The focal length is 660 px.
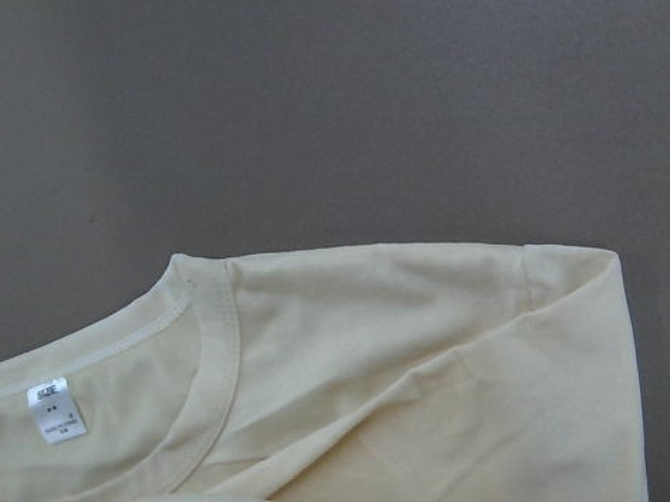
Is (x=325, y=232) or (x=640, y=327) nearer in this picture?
(x=640, y=327)

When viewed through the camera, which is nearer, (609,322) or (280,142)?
(609,322)

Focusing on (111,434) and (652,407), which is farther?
(111,434)

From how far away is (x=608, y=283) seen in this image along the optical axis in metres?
0.225

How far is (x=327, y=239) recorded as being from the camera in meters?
0.255

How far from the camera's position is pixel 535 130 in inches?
9.17

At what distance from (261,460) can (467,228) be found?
123 millimetres

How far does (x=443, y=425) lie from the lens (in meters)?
0.239

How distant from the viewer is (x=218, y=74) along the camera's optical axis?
266 mm

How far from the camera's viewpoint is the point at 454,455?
0.240m

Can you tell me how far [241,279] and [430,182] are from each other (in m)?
0.083

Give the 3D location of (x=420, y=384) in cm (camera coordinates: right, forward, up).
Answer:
(3.2, 24.0, -5.0)

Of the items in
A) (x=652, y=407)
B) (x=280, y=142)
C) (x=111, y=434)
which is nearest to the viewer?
(x=652, y=407)

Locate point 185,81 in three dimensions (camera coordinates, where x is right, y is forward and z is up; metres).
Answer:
(-0.059, 0.270, 0.068)

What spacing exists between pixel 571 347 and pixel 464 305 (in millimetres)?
40

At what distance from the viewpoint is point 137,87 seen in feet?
0.906

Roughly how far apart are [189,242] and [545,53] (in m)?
0.154

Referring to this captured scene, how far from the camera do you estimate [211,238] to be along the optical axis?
0.268 m

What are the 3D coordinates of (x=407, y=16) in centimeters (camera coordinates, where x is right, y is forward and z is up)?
(2.7, 24.5, 8.7)

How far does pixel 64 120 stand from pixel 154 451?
143mm

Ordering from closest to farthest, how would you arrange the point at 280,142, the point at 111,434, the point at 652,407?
the point at 652,407
the point at 280,142
the point at 111,434

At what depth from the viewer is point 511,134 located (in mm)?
235

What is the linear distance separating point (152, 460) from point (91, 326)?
0.061 meters
